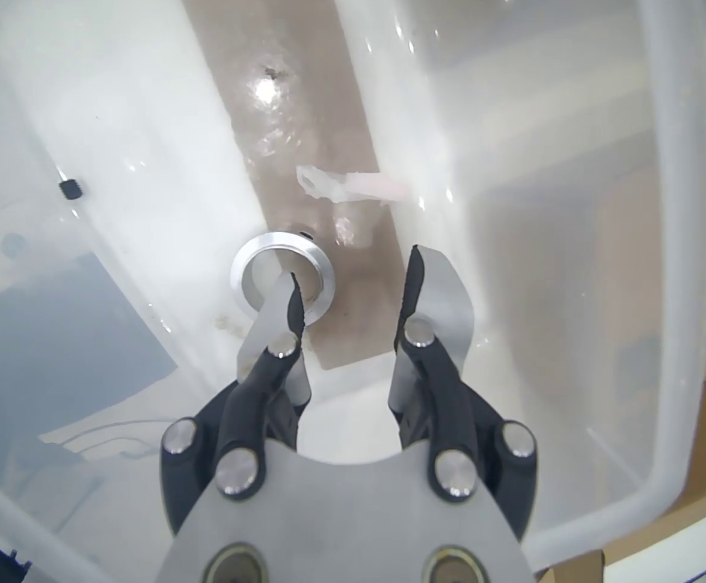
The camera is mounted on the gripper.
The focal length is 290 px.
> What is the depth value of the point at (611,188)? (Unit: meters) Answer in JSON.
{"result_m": 0.140}
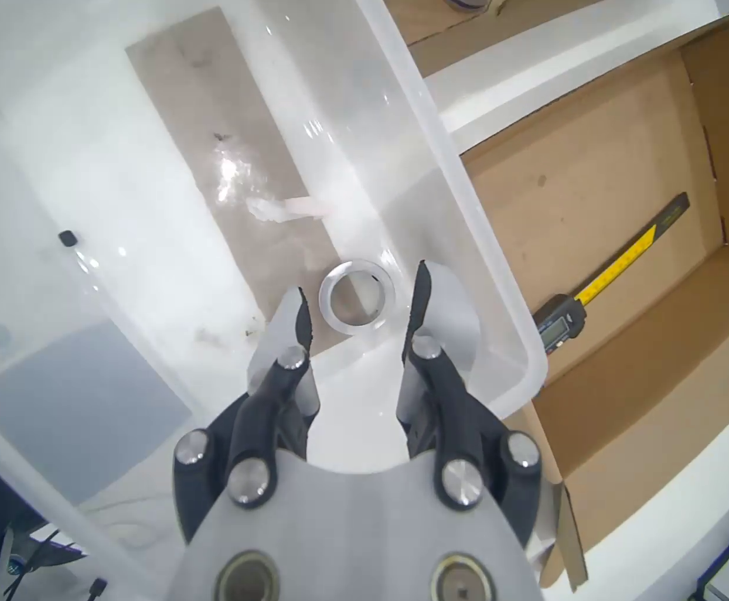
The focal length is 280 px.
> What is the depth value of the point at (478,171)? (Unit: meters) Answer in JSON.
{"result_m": 0.191}
